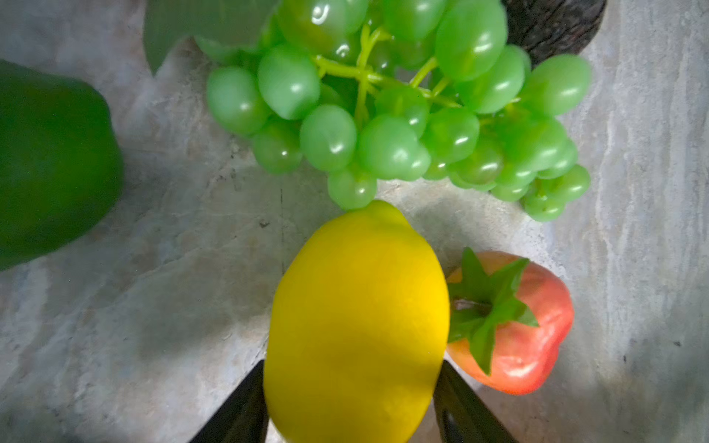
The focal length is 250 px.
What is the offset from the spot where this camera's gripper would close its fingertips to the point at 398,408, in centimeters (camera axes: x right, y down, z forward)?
(1.5, -0.2, -2.3)

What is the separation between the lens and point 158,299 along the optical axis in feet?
0.350

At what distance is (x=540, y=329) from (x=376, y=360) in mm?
73

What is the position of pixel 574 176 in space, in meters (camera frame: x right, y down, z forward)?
(0.108, -0.023, 0.118)

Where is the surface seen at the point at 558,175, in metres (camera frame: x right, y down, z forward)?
(0.094, -0.022, 0.111)

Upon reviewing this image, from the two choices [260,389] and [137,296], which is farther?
[137,296]

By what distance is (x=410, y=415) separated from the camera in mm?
73

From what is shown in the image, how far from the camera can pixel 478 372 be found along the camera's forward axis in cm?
10.6

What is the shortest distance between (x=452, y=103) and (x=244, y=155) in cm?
8.8

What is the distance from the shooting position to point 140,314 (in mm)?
105

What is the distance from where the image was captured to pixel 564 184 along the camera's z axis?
120 mm

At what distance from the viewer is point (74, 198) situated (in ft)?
0.245

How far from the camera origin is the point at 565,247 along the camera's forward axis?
0.534 feet

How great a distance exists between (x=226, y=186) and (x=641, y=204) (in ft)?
0.897

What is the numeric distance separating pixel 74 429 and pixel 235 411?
0.093m

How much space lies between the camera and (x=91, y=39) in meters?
0.096

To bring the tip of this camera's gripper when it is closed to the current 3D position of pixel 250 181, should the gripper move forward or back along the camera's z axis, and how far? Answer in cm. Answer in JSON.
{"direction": "forward", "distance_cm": 1.9}

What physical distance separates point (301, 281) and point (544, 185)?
0.422ft

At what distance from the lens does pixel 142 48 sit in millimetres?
100

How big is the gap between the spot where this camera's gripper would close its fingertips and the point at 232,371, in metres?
0.059

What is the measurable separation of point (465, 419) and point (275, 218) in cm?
9.8

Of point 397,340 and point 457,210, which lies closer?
point 397,340

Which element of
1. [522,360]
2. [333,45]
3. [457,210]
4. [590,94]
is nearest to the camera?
[333,45]

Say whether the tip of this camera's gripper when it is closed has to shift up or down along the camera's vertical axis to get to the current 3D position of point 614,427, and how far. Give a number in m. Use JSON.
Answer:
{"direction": "down", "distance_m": 0.087}

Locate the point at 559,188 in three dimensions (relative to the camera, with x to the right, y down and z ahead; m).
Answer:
(0.103, -0.018, 0.121)

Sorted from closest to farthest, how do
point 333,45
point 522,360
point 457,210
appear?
1. point 333,45
2. point 522,360
3. point 457,210

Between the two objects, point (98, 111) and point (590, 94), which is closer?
point (98, 111)
